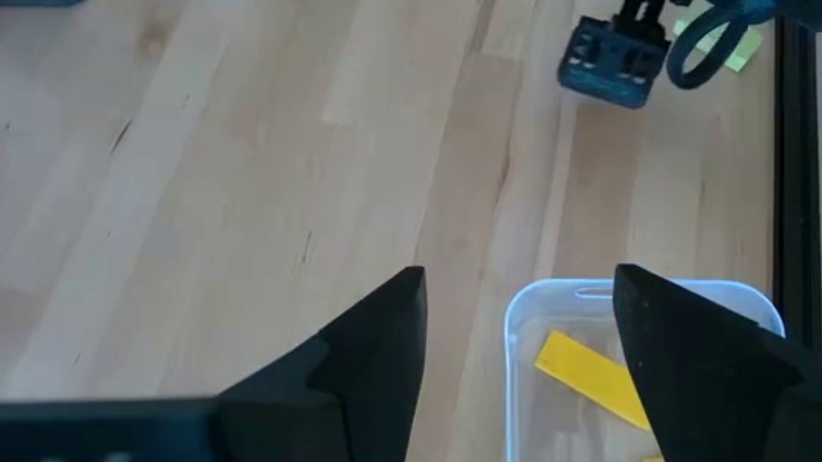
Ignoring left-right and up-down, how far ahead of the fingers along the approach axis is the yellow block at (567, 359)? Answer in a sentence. In the gripper's forward direction, the gap from the tips to the yellow block at (567, 359) measures 16.1 cm.
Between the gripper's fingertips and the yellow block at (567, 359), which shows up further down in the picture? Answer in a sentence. The yellow block at (567, 359) is further down in the picture.
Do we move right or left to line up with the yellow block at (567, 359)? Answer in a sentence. To line up with the yellow block at (567, 359), the gripper must shift right.
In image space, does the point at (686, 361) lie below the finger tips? Yes.
